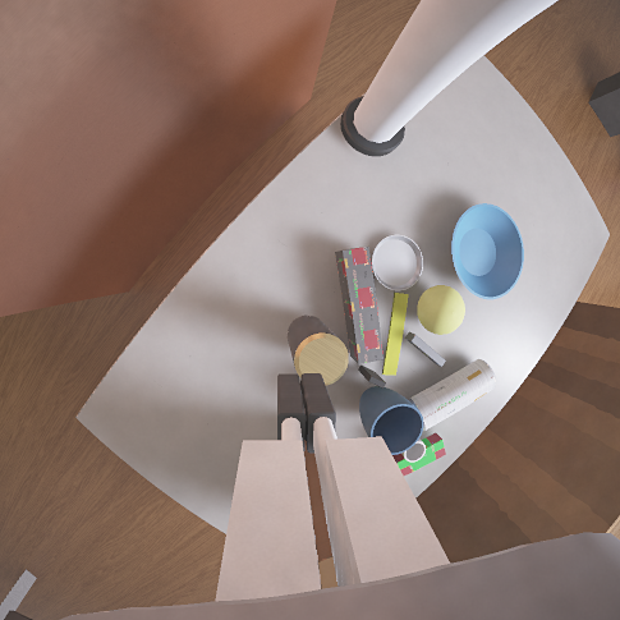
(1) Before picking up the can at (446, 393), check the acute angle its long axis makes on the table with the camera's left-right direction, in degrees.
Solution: 24°
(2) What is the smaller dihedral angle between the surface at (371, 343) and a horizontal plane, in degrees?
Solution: 0°
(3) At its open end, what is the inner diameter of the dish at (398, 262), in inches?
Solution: 2.9 in
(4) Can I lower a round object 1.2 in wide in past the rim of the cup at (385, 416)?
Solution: yes
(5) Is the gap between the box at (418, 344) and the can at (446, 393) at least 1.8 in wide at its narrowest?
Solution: no
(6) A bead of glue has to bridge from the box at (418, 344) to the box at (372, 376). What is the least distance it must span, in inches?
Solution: 2.5 in
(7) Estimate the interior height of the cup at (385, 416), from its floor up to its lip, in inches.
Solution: 3.8 in
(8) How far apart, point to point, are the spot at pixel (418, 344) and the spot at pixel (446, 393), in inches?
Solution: 3.2 in
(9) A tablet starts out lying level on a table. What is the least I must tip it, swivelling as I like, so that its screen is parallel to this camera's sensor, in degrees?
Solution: 10°
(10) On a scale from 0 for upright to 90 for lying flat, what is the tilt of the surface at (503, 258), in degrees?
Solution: 47°
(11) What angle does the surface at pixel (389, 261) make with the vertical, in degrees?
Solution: 90°
